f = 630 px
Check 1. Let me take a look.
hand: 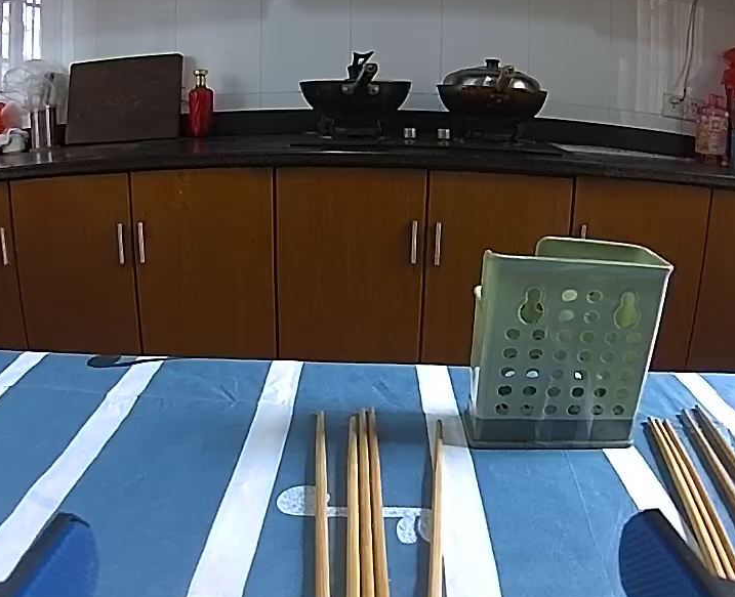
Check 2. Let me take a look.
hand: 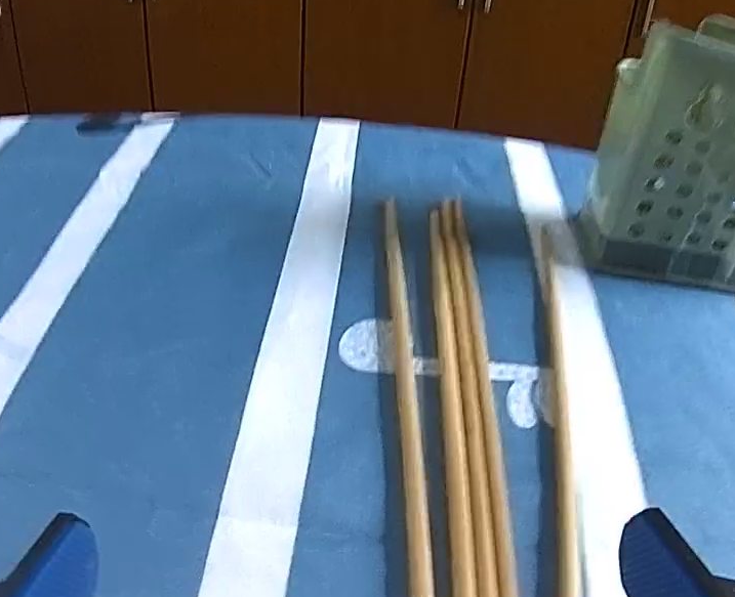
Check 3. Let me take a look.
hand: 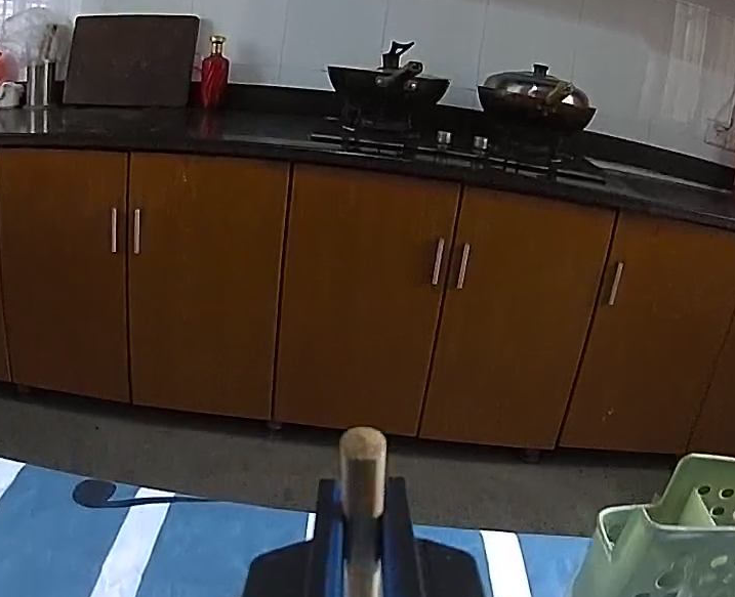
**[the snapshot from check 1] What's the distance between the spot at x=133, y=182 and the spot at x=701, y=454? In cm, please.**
141 cm

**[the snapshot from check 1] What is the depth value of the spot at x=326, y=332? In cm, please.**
160 cm

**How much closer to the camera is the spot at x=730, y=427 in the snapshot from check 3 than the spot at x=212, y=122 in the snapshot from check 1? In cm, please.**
40 cm

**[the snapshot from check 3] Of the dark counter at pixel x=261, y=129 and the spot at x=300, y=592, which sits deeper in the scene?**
The dark counter at pixel x=261, y=129

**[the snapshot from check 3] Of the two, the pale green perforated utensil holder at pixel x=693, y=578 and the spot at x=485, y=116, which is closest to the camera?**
The pale green perforated utensil holder at pixel x=693, y=578

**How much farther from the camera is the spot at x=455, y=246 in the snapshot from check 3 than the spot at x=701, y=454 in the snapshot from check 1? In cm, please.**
97 cm

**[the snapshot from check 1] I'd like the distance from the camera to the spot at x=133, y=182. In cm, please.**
148 cm

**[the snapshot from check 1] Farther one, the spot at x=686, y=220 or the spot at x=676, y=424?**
The spot at x=686, y=220

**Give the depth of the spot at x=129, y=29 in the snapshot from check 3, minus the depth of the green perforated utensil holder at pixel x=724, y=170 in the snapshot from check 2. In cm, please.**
139 cm

